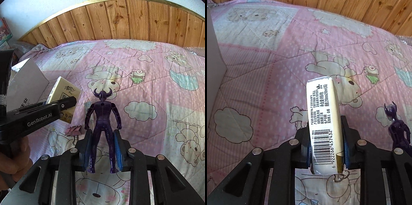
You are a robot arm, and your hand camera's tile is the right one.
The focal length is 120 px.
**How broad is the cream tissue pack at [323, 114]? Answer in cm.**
2.3 centimetres

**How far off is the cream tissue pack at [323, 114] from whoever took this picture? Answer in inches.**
3.4 inches

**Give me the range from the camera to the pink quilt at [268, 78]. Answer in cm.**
17.9 centimetres

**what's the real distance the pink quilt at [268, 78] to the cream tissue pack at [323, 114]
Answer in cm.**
13.2 centimetres

